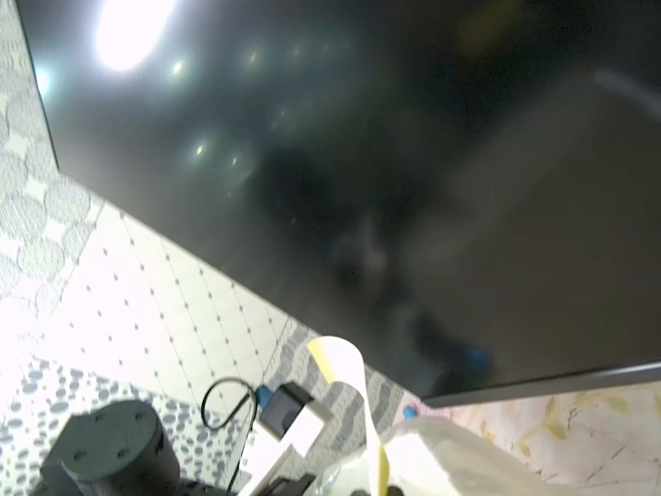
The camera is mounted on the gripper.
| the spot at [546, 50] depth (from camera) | 12 centimeters |
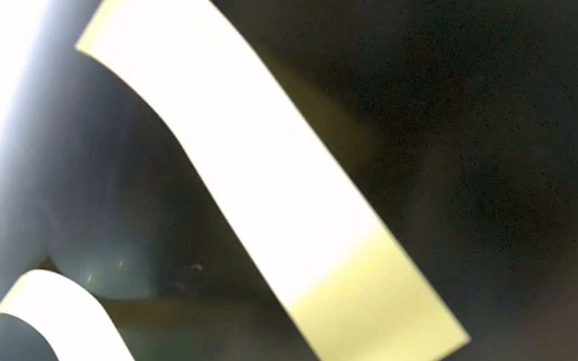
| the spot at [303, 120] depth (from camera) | 8 centimeters |
